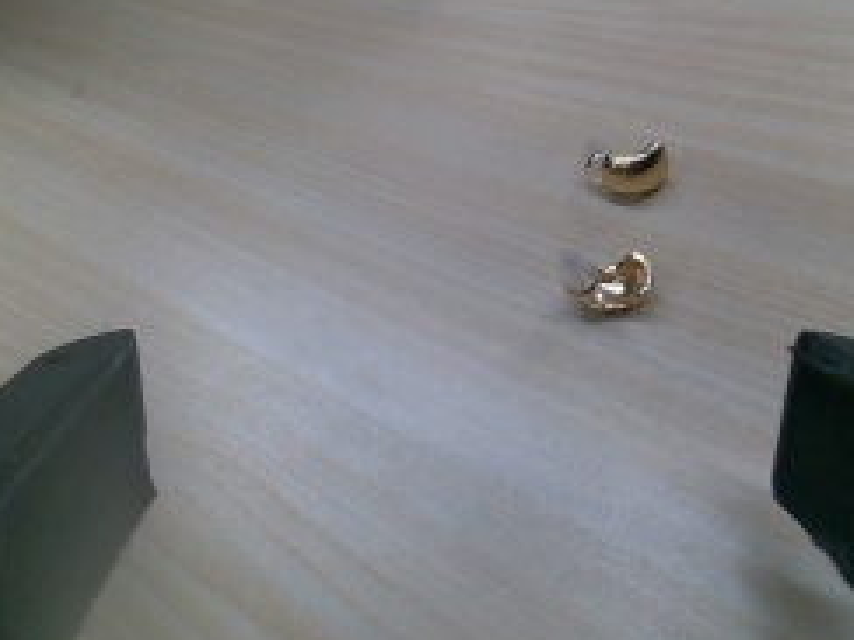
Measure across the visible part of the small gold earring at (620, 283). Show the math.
True span ≈ 1.5 cm
Opposite edges: (565, 283), (652, 283)
Apparent span = 652 − 565 = 87 px
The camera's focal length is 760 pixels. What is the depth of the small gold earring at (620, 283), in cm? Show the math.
Distance from the camera = focal length × true span ÷ apparent span = 760 × 1.5 ÷ 87 = 13.1 cm
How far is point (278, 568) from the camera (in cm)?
12.7
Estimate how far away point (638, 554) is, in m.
0.11
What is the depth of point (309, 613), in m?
0.12
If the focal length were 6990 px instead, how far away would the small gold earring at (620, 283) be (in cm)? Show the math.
Distance from the camera = focal length × true span ÷ apparent span = 6990 × 1.5 ÷ 87 = 120.5 cm
